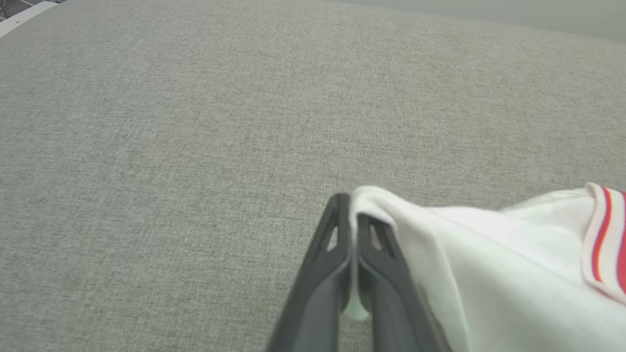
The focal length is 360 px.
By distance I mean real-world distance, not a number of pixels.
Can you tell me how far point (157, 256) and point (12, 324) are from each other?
0.198 feet

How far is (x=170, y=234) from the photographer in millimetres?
175

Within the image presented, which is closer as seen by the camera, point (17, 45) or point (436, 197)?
point (436, 197)

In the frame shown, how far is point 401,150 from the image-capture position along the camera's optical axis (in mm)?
211

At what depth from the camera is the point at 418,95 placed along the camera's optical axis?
24.8 centimetres

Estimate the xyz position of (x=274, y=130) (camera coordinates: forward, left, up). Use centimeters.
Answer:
(22.0, 2.3, 2.8)

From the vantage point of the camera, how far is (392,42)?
304 millimetres

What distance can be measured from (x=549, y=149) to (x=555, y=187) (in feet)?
0.11

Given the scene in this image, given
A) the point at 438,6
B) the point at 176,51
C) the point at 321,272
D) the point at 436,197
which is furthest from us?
the point at 438,6

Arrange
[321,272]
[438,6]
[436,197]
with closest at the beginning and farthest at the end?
[321,272] → [436,197] → [438,6]

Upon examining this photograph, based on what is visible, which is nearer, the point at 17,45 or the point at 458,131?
the point at 458,131

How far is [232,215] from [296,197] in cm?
3.3

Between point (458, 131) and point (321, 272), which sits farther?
point (458, 131)

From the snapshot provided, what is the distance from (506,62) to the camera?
28.8cm

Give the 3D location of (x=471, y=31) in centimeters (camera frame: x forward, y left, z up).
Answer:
(33.5, -15.2, 13.9)

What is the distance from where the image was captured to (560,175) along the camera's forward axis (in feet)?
0.66

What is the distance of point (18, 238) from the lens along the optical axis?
17.3 cm

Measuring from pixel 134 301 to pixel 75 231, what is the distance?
51mm

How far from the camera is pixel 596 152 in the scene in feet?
0.70

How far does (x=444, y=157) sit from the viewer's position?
0.21m

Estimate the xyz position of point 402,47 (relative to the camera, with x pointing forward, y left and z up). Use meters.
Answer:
(0.296, -0.074, 0.108)

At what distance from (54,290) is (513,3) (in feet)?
2.16

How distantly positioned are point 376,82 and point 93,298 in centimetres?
21.0
